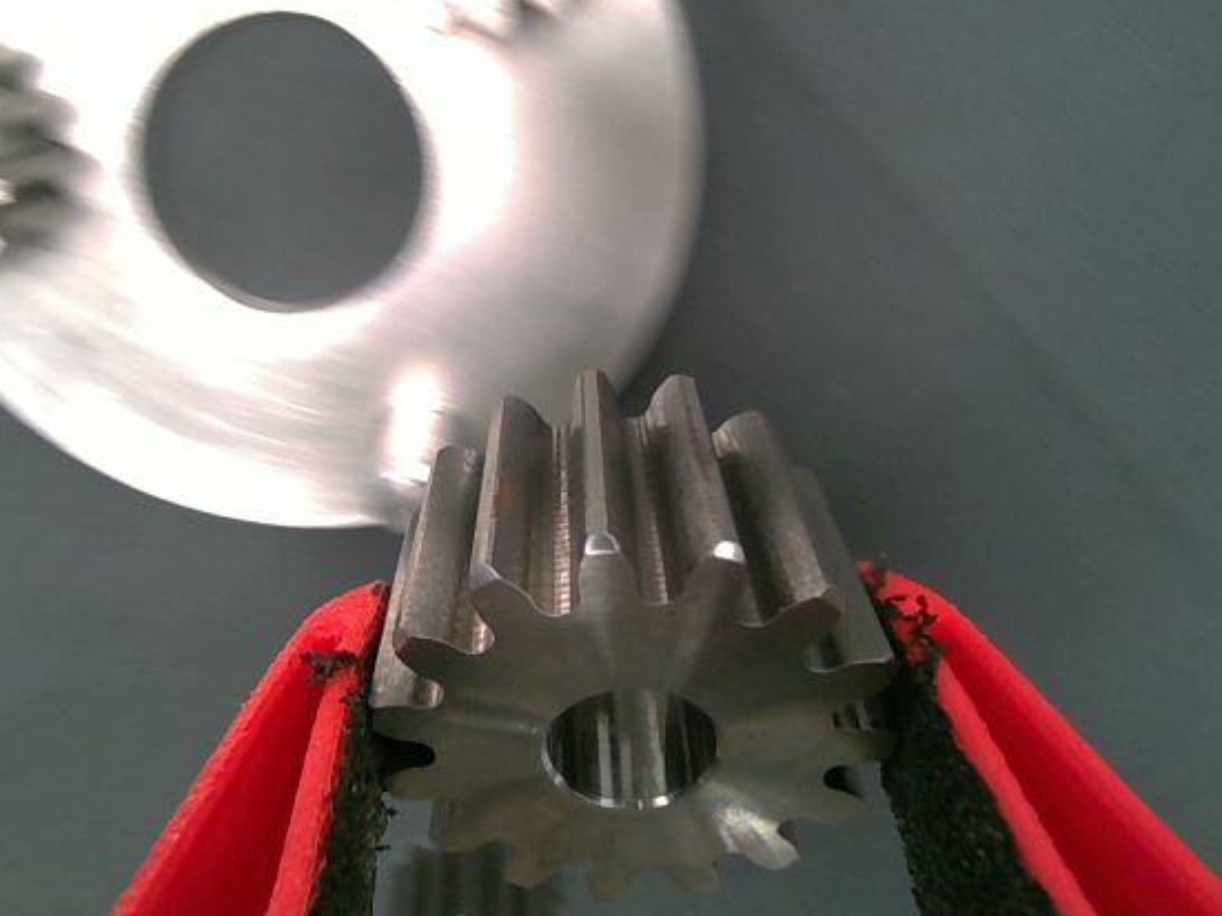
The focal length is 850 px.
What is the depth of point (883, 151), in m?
0.154
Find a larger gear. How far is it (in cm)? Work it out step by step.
Location: (624, 673)
Edges: (386, 634), (879, 621)
Span in the image = sqrt((879 - 386)^2 + (634 - 621)^2) = 493 px
Real span: about 4.4 cm
Depth = focal length * real span / span in the image = 850 * 4.4 / 493 = 7.6 cm
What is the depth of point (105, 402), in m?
0.157
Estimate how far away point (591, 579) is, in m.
0.070
